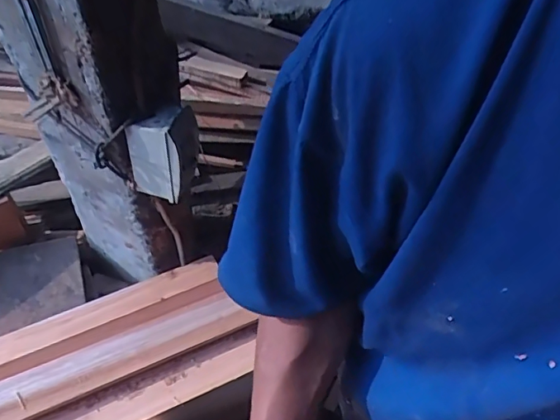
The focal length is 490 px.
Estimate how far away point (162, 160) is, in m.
0.651
